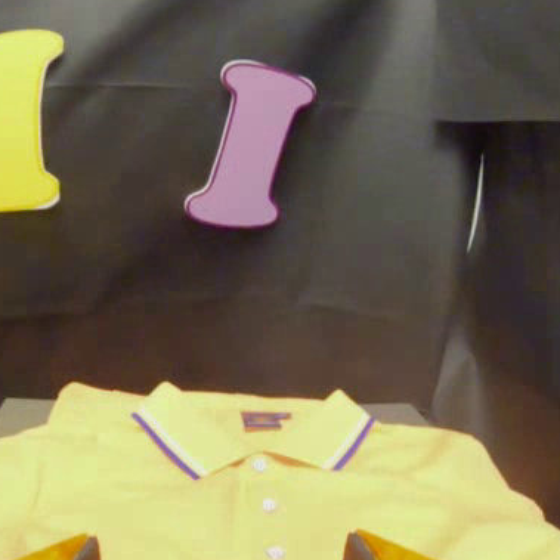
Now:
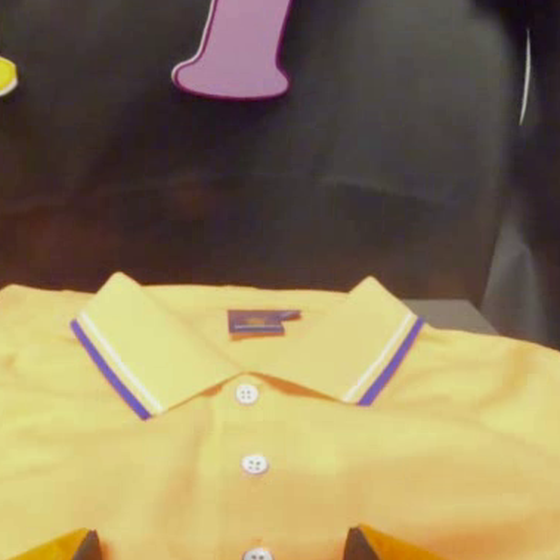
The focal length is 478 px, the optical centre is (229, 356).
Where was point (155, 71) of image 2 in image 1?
[172, 199]
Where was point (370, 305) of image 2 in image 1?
[338, 409]
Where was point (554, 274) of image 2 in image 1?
[494, 379]
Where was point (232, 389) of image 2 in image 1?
[250, 462]
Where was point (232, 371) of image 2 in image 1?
[249, 451]
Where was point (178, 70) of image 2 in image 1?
[190, 199]
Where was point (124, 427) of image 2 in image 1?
[183, 484]
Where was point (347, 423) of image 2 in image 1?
[328, 481]
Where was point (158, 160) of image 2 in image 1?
[169, 278]
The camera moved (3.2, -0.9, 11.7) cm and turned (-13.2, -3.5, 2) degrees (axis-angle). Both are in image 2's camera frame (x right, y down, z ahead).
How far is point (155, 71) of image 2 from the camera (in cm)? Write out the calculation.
Match in image 1: (172, 199)
Lens distortion: too large to triangulate
Estimated depth ≈ 45.5 cm
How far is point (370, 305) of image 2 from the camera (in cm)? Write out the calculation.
Match in image 1: (338, 409)
Lens distortion: too large to triangulate
Estimated depth ≈ 24.0 cm
